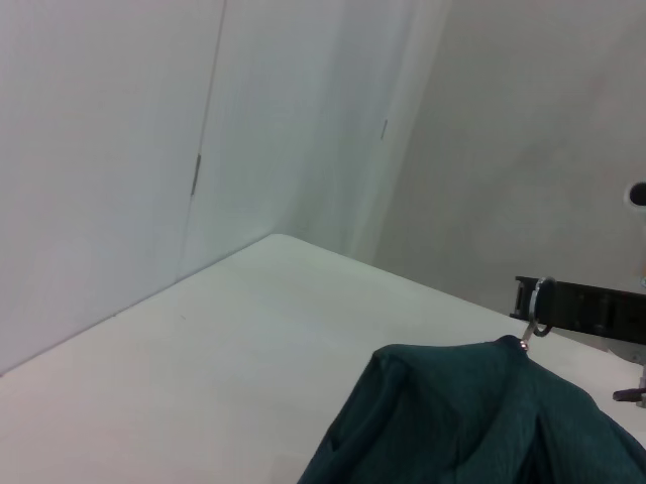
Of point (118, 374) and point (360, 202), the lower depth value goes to point (118, 374).
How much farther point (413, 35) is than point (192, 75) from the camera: 0.666 m.
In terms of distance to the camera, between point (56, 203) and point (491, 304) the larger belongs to point (491, 304).
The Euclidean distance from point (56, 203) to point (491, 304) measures 1.351 m.
